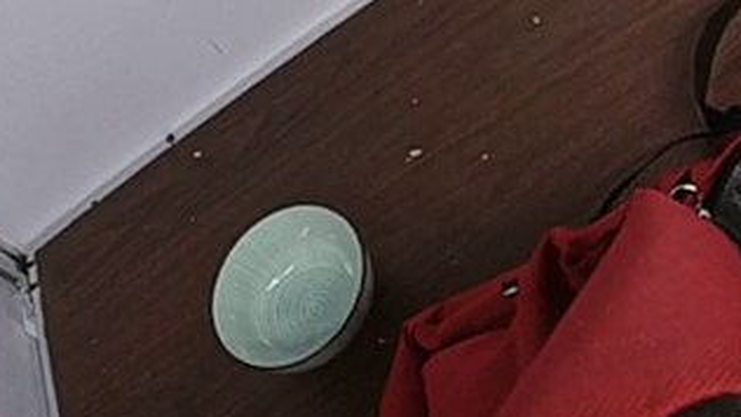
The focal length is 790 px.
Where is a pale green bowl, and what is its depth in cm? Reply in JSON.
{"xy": [294, 286], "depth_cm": 51.5}
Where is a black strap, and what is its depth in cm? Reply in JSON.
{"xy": [711, 50], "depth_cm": 51.2}
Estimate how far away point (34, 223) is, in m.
0.705
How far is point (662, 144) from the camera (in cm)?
49.5
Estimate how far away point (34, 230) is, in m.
0.709
